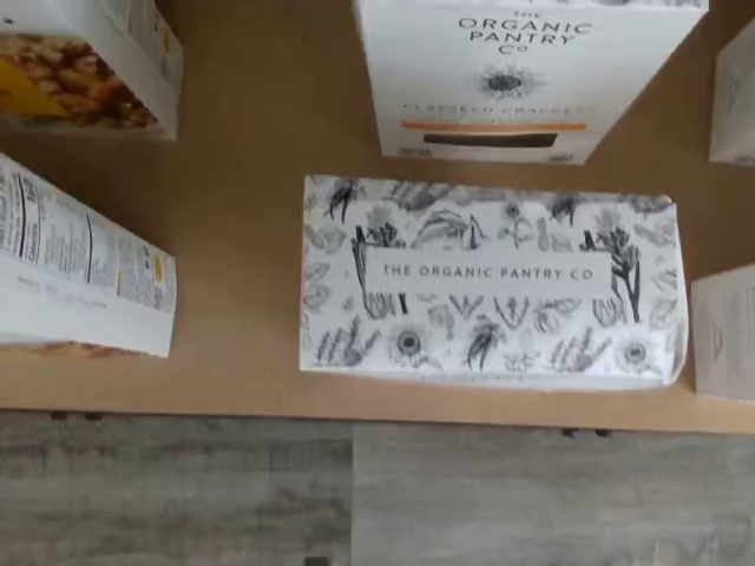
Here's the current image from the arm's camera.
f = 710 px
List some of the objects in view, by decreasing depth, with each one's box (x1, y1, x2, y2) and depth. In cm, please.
- white patterned box: [355, 0, 708, 164]; 30.5 cm
- white patterned box: [300, 176, 688, 390]; 22.5 cm

